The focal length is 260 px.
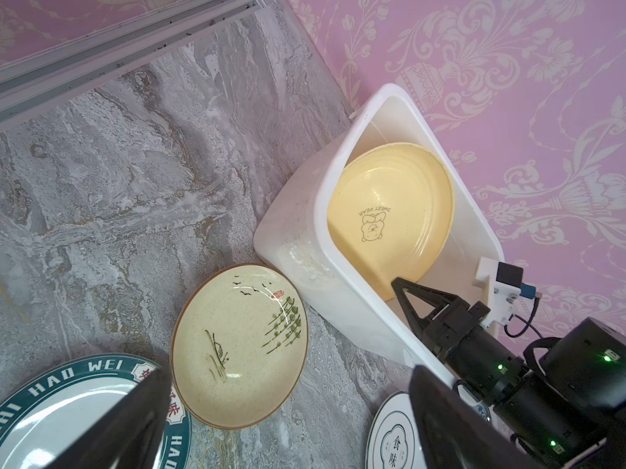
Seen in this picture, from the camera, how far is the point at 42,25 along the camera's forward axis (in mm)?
259

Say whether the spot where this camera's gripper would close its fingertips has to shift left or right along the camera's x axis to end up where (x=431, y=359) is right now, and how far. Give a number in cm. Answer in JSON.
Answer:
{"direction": "right", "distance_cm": 13.2}

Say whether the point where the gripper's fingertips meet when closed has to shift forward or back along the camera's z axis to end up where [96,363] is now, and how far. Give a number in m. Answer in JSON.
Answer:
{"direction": "forward", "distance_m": 0.142}

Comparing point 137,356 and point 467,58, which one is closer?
point 137,356

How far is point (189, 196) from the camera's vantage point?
32.6cm

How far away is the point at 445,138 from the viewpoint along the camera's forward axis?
0.518 meters

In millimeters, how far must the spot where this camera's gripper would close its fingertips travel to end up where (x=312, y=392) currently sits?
355

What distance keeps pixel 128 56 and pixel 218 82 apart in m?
0.113

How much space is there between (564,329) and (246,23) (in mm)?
891

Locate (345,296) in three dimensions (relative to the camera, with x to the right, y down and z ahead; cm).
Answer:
(3.3, 6.2, 28.7)

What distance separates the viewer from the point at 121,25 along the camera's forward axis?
0.332 m

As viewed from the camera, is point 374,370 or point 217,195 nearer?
point 217,195

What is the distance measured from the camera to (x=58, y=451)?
22.4 cm

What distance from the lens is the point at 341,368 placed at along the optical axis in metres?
0.444

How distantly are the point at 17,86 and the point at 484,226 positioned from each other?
23.49 inches

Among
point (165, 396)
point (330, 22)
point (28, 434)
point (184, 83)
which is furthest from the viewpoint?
point (330, 22)

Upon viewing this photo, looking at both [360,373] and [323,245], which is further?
[360,373]

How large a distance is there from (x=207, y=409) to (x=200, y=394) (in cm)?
1.7

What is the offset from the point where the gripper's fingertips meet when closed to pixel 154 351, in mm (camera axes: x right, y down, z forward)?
(-169, 73, 188)

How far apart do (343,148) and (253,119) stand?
21.6cm

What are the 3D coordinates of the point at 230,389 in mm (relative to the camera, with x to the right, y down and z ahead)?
(-103, 179, 321)

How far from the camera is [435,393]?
84 millimetres

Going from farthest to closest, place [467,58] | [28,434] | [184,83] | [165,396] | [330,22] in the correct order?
[330,22] > [467,58] > [184,83] > [28,434] > [165,396]

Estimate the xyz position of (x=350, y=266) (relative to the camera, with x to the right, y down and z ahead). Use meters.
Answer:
(0.032, 0.026, 0.234)

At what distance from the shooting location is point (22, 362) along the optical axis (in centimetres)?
21.8

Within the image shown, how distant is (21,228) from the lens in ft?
0.740

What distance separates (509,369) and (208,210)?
1.198ft
